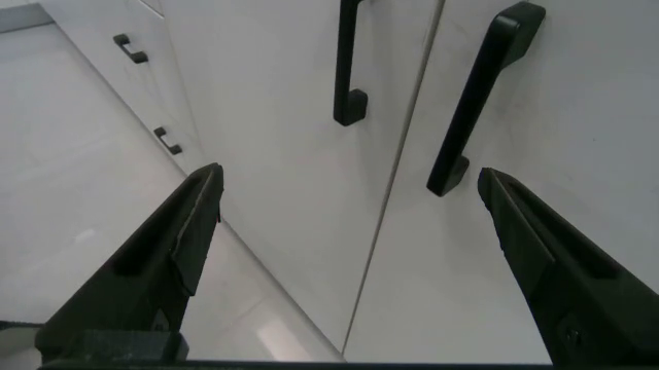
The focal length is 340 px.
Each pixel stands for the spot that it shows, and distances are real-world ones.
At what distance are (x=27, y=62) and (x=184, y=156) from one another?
3.753 ft

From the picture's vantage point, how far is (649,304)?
6.8cm

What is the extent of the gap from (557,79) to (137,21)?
2.071 ft

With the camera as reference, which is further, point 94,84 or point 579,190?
point 94,84

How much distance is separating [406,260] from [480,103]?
0.558 ft

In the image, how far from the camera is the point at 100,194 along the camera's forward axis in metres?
0.91

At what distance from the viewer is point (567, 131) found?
0.471 ft

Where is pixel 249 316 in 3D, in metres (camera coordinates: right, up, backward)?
(-0.168, -0.285, -0.716)

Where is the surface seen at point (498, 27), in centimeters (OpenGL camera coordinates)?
(6.5, 6.0, -12.7)

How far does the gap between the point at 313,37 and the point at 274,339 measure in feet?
2.05

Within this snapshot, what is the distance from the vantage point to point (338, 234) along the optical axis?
35.4 centimetres

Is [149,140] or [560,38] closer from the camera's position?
[560,38]

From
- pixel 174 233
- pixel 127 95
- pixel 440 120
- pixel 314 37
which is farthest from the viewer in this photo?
pixel 127 95

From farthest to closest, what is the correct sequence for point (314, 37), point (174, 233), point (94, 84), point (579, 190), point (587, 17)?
point (94, 84), point (314, 37), point (579, 190), point (587, 17), point (174, 233)

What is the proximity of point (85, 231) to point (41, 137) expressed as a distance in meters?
0.46

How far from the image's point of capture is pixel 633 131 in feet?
0.41

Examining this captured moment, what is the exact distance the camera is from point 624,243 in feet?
0.48

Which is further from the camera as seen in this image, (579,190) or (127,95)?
(127,95)

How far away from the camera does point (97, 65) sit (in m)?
1.10

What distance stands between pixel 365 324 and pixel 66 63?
1579 millimetres

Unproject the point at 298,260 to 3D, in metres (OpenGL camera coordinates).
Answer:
(-0.044, -0.113, -0.489)

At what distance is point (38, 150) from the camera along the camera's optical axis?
1010mm

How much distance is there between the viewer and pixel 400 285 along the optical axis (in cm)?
30.8
